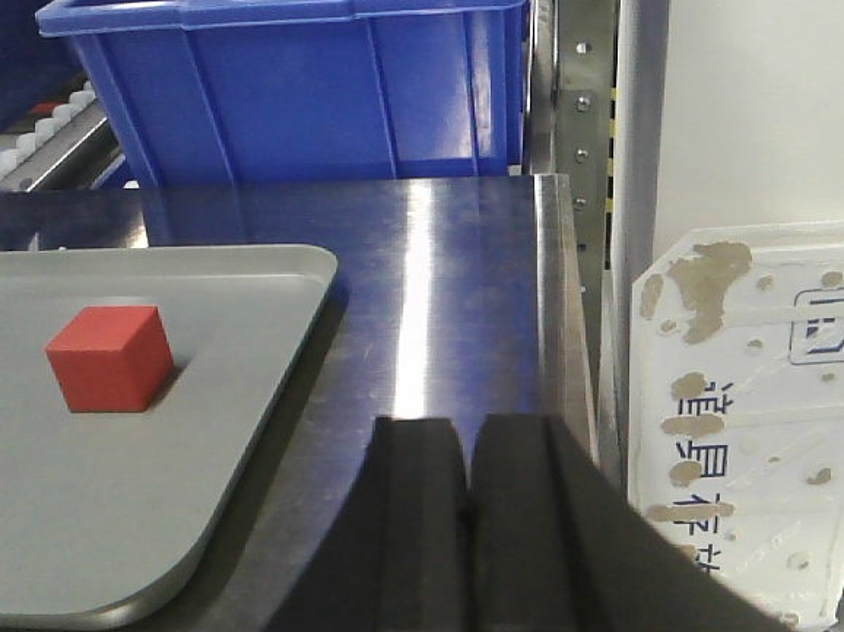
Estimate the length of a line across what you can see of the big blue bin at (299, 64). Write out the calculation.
Real size ≈ 32.9 cm
Edges: (83, 64), (523, 64)
Apparent size = 523 - 83 = 440 px
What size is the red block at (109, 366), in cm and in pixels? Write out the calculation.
Real size ≈ 4.6 cm
Edges: (109, 307), (109, 410)
Apparent size = 410 - 307 = 103 px
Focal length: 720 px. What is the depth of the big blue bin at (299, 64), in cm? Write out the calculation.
Depth = focal length · real size / apparent size = 720 · 32.9 / 440 = 53.8 cm
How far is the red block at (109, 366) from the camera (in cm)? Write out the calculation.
Depth = focal length · real size / apparent size = 720 · 4.6 / 103 = 32.2 cm
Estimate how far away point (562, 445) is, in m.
0.102
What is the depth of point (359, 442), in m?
0.306
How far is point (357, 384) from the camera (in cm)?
33.9
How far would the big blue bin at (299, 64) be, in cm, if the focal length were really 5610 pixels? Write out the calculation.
Depth = focal length · real size / apparent size = 5610 · 32.9 / 440 = 419.5 cm
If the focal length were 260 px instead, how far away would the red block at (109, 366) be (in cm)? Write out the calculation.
Depth = focal length · real size / apparent size = 260 · 4.6 / 103 = 11.6 cm
